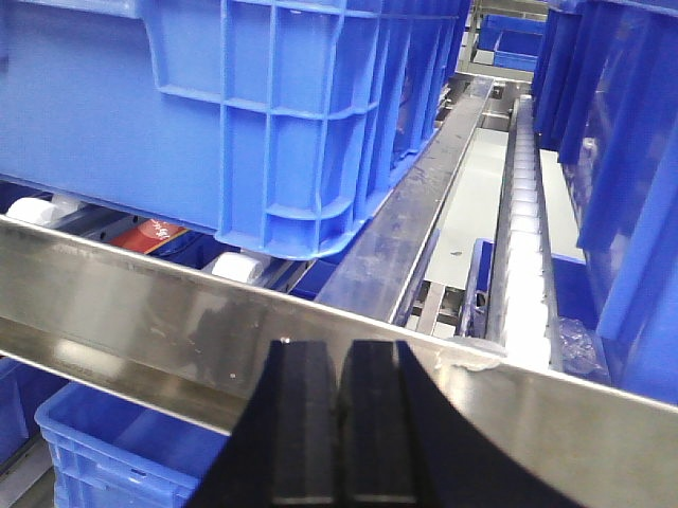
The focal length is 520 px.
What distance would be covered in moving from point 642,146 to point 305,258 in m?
0.188

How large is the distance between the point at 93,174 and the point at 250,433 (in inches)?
11.26

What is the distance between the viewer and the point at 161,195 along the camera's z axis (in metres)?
0.312

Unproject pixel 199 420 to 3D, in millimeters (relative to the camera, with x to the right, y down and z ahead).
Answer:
(-71, 95, 271)

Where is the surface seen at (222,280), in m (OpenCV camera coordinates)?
(-0.053, 0.021, 0.243)

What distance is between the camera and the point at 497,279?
351mm

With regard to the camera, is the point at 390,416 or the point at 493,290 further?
the point at 493,290

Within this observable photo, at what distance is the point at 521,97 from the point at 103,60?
2.801ft

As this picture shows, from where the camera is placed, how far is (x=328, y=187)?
29.7 centimetres

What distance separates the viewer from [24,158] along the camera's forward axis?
33.4 cm

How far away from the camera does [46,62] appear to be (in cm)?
29.8

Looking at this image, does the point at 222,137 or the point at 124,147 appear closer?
the point at 222,137

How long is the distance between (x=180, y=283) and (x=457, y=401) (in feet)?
0.450

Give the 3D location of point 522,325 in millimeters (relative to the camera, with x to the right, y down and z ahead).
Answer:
(101, 49, 287)

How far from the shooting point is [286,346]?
0.106 m

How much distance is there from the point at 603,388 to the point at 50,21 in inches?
12.67

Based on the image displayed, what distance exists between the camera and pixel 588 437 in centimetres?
21.3

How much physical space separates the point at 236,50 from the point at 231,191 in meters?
0.075

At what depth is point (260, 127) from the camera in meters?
0.272

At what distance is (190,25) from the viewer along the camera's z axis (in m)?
0.260

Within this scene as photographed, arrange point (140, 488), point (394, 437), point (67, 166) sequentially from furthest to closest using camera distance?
point (140, 488), point (67, 166), point (394, 437)

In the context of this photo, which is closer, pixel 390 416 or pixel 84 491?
pixel 390 416

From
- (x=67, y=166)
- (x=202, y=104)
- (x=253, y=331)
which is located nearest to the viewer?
(x=253, y=331)
